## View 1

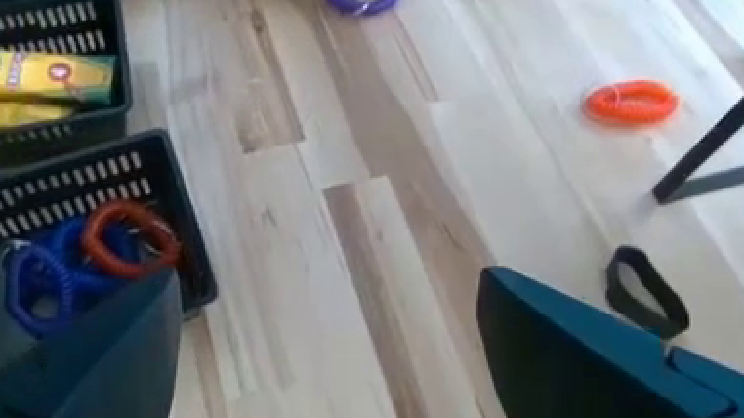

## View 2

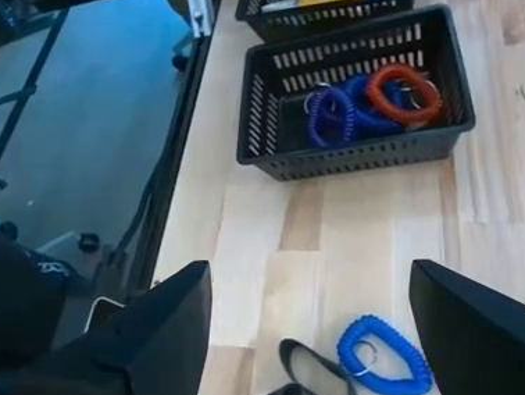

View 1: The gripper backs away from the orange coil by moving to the left.
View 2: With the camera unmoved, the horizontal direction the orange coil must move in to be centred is left.
